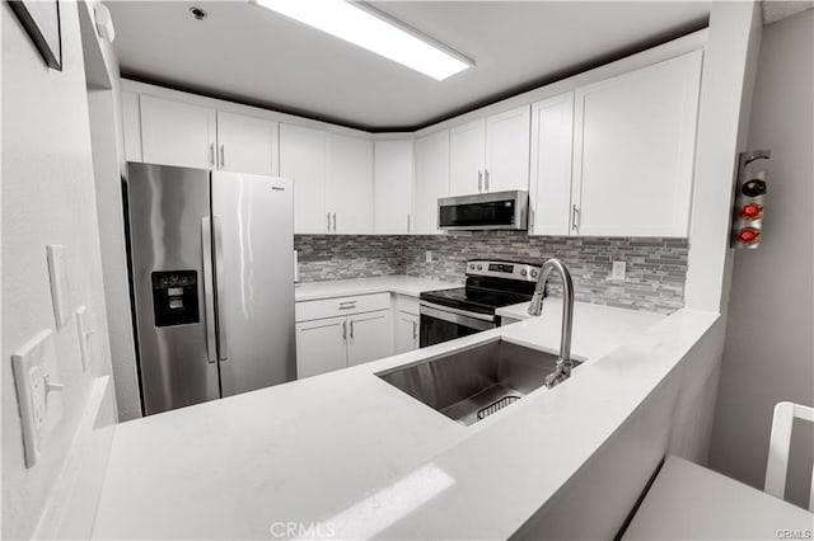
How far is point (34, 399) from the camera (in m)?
0.36
